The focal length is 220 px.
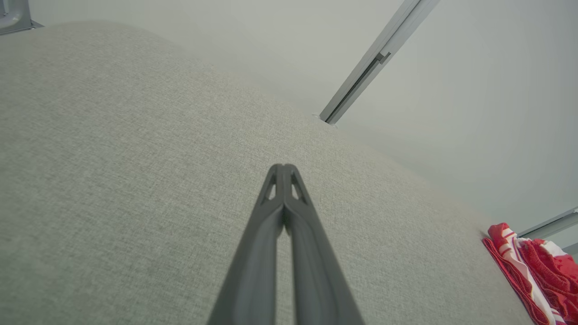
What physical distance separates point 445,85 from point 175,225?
0.745 meters

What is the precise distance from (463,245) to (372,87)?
47.0cm

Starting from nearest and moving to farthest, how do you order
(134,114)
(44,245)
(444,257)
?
(44,245), (134,114), (444,257)

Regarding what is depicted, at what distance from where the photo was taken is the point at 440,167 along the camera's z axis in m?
0.785

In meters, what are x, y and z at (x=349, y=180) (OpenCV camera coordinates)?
(0.090, 0.036, 0.317)

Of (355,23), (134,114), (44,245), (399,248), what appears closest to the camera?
(44,245)

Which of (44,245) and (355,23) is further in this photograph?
(355,23)

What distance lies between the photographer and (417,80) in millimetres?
625

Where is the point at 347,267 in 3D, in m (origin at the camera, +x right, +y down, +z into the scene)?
(0.061, 0.111, 0.218)

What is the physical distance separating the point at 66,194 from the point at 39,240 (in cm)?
3.4

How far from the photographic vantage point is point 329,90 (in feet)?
2.225

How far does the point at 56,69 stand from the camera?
221 millimetres

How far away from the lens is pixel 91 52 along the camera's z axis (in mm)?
266

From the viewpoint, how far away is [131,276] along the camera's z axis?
14.0 centimetres

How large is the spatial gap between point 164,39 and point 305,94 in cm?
41.1

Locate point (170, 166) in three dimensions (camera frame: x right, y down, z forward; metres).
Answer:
(-0.107, 0.010, 0.204)

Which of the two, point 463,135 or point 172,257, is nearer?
point 172,257

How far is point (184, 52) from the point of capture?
38.5cm

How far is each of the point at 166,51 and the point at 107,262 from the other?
13.16 inches

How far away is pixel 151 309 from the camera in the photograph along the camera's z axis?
0.135 metres

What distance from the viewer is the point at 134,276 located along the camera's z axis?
14.1 cm

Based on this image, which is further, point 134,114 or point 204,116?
point 204,116

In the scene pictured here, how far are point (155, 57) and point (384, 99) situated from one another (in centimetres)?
60.8
